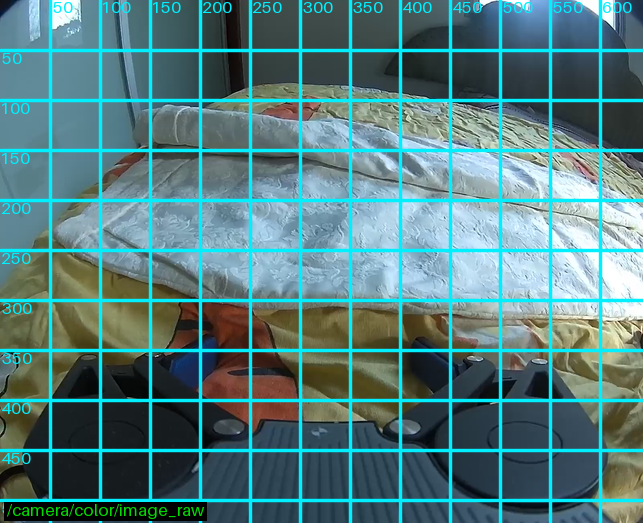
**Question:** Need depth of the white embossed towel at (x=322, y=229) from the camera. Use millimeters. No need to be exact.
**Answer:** 192 mm.

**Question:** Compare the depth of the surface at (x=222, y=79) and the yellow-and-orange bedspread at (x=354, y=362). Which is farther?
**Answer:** The surface at (x=222, y=79).

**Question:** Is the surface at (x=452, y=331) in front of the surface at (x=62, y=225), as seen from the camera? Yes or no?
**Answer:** Yes.

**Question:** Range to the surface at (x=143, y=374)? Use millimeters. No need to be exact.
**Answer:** 76 mm.

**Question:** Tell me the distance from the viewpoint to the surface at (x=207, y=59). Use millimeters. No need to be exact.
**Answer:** 1016 mm.

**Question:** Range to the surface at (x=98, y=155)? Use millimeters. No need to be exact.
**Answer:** 572 mm.

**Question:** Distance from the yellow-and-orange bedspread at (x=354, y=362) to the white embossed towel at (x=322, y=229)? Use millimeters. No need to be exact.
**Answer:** 90 mm.

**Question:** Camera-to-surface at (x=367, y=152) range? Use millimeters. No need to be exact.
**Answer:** 256 mm.

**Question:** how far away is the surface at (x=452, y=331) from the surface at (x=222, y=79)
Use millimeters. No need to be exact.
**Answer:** 1532 mm.

